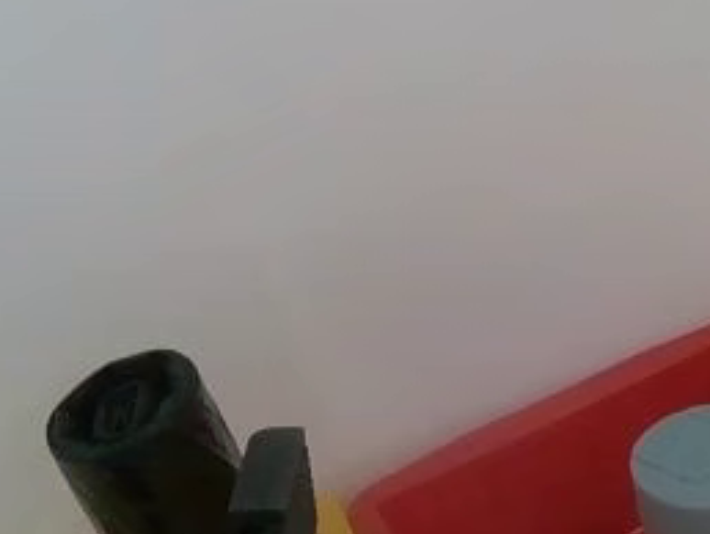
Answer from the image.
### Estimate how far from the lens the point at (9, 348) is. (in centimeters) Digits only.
34.0

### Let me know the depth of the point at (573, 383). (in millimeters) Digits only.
408

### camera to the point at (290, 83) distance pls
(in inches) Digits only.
13.4

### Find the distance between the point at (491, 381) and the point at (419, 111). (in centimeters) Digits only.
10.4

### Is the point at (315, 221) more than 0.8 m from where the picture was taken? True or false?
False

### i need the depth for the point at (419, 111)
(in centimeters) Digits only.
35.6

